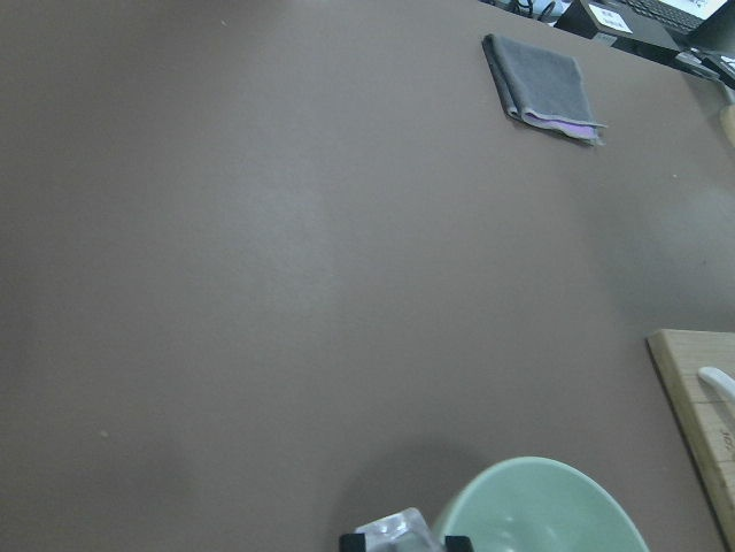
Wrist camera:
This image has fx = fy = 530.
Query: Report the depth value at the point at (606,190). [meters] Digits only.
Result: 0.538
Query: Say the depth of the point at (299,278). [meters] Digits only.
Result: 0.332
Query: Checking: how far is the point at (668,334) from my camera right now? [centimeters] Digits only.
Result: 43.7
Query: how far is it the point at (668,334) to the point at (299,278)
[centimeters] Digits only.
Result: 31.1
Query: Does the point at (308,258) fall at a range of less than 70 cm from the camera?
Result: Yes
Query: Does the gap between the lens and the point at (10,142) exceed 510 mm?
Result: No
